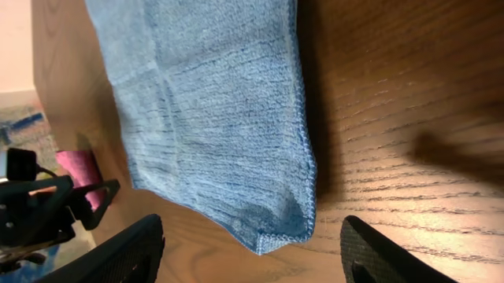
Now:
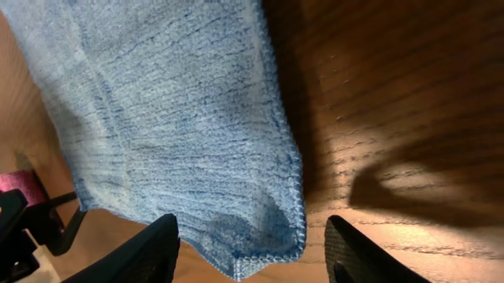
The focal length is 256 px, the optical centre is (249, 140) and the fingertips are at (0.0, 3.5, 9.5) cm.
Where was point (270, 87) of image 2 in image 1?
[299, 112]
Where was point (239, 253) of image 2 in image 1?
[262, 231]
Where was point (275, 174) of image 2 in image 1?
[296, 175]
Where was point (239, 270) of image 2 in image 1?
[260, 245]
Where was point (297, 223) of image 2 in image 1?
[309, 215]
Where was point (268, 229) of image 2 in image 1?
[287, 218]
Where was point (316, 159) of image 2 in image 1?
[329, 168]
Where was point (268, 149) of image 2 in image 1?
[294, 157]
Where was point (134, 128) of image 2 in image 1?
[188, 127]
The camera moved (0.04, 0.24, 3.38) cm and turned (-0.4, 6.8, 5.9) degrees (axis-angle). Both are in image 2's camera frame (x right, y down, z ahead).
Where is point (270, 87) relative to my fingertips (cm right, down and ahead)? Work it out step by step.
Match in image 1: (299, 112)
Lens distortion: small
Corrected for the turn = (299, 112) rotated by (0.4, -6.8, -5.9) degrees = (265, 107)
Parallax in y = 107 - 87 = 20 px
Pixels from centre = 107 - 140 = -33 px
Depth = (focal length * move down - pixels from centre * move ahead) / parallax = (256 * 0.24 - (-33) * 3.38) / 20 = (61.44 - (-111.54)) / 20 = 172.98 / 20 = 8.6 cm
Right of the camera = (x - centre x) * depth / focal length = (270 - 249) * 8.6 / 256 = 0.7 cm
Down from the camera = (y - centre y) * depth / focal length = (87 - 140) * 8.6 / 256 = -1.8 cm
From the fingertips = (right, down, depth) - fingertips = (0.7, -1.8, 8.6) - (0.0, 3.5, 9.5) = (0.7, -5.3, -0.9) cm
Is that point where the fingertips would close? no
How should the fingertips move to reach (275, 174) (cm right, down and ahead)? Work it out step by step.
Match in image 1: (296, 175)
Lens distortion: small
Corrected for the turn = (296, 175) rotated by (0.4, -6.8, -5.9) degrees = (268, 169)
Parallax in x = 268 - 275 = -7 px, too small to triangulate
Estimated depth ~ 10.8 cm
Right of the camera = (x - centre x) * depth / focal length = (275 - 249) * 10.8 / 256 = 1.1 cm
Down from the camera = (y - centre y) * depth / focal length = (174 - 140) * 10.8 / 256 = 1.4 cm
From the fingertips = (right, down, depth) - fingertips = (1.1, 1.4, 10.8) - (0.0, 3.5, 9.5) = (1.1, -2.1, 1.3) cm
Is that point where the fingertips would close? no
